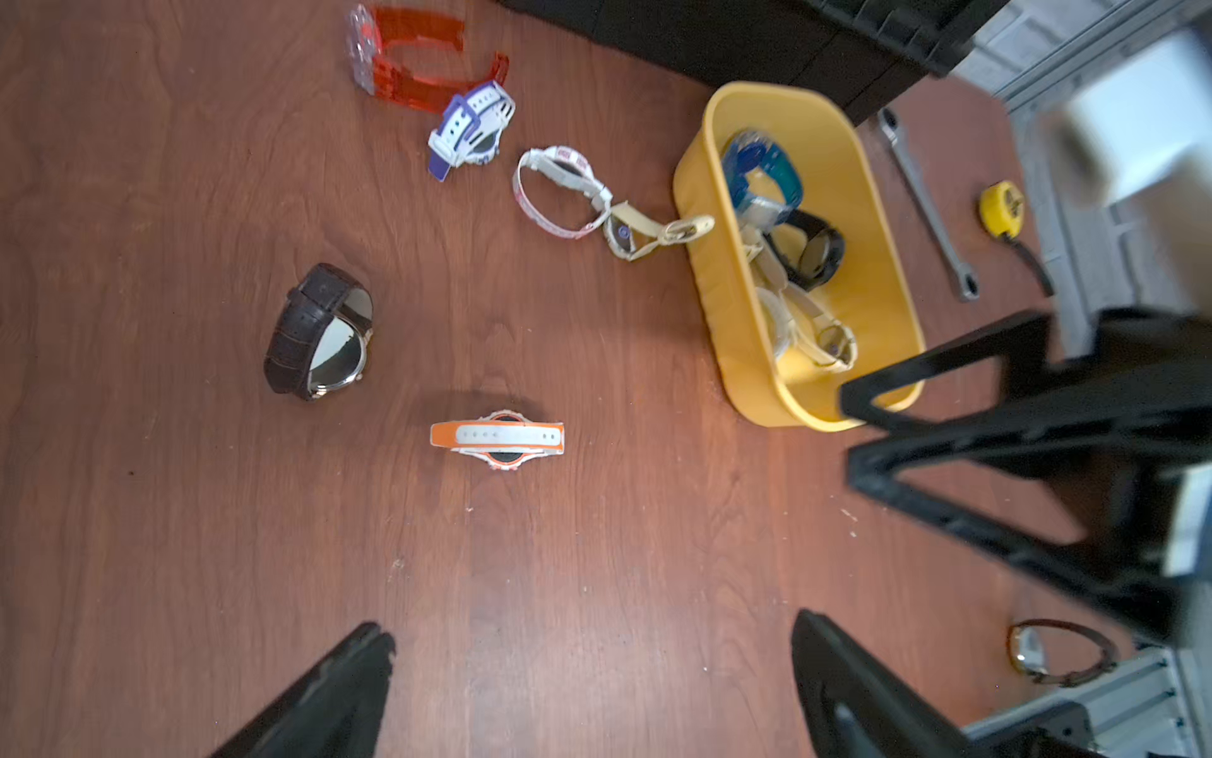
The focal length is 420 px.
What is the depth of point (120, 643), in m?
0.190
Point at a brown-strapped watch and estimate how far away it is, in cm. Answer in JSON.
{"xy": [1056, 649], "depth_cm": 42.9}
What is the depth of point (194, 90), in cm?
24.0
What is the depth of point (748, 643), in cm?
30.2
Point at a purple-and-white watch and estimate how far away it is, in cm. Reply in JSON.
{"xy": [469, 128], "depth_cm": 26.1}
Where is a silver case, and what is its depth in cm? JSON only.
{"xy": [317, 332], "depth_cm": 19.0}
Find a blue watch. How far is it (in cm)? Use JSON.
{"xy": [764, 171], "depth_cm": 37.0}
